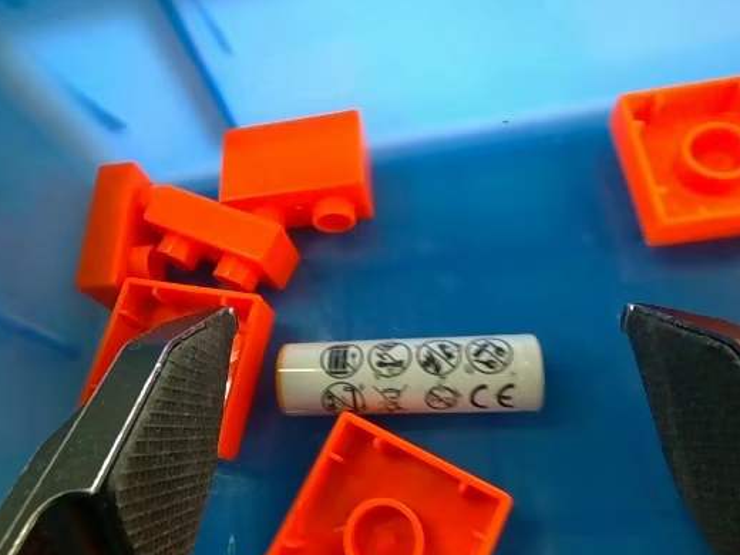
Q1. How far is pixel (574,218) away from the small silver-grey cylindrical battery at (410,377)?
A1. 53 mm

Q2. Is the small silver-grey cylindrical battery at (410,377) out past 50 mm from the camera? True or false?
A2. true

Q3. how far away is pixel (551,165) from the camera in this shot
A3. 133 mm

Q4. How far into the scene is pixel (51,107), counting from the camera?
A4. 121 mm

Q5. pixel (145,504) further than 150 mm from cam
True or false?
A5. false

Q6. Depth to pixel (300,154), please.
A6. 129 mm

